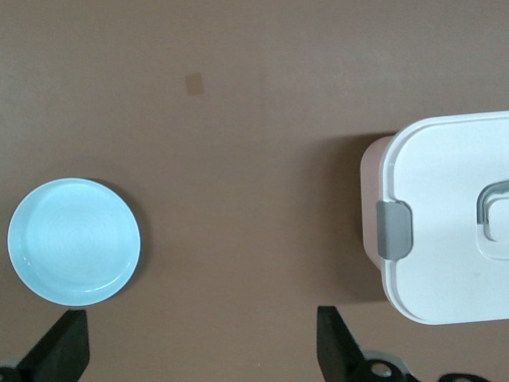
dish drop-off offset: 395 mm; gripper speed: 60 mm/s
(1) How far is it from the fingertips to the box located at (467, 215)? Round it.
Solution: around 0.37 m
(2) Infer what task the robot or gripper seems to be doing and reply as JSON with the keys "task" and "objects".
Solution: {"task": "tabletop manipulation, possibly about to handle the items on the surface", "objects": ["round dish", "lidded container"]}
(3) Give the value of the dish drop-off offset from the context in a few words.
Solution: 395 mm
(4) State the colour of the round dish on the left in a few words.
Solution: Light blue
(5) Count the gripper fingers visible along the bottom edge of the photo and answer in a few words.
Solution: Two fingers
